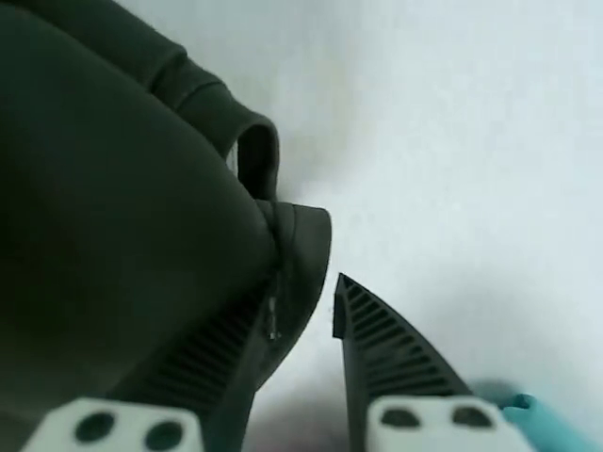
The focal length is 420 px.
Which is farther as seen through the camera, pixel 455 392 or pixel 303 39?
pixel 303 39

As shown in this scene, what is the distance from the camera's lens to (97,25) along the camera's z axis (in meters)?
0.123

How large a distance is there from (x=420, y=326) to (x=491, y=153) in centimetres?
7.2

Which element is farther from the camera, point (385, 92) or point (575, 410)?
point (575, 410)

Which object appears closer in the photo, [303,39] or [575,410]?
[303,39]

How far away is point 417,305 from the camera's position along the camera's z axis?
16.8 centimetres

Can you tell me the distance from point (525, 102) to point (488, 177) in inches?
1.05

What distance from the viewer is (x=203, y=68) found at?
13.5cm

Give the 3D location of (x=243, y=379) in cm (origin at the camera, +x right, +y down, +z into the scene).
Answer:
(-1.5, 3.5, 9.8)

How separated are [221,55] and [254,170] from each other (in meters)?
0.037

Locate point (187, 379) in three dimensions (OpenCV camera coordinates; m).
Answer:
(-0.025, 0.031, 0.088)

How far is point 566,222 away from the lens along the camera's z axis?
0.508ft

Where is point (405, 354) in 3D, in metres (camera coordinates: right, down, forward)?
(0.021, 0.029, 0.095)

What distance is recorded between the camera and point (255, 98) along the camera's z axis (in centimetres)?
13.9

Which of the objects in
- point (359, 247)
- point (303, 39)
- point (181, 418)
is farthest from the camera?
point (359, 247)

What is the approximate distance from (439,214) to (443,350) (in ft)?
0.199

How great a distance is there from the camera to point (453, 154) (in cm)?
14.6

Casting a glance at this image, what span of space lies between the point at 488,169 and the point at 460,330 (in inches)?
2.62

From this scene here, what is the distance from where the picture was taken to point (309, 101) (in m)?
0.139

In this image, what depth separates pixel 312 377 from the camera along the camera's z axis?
181 millimetres

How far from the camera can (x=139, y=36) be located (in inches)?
4.90

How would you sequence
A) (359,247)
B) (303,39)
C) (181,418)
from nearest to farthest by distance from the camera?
(181,418) < (303,39) < (359,247)
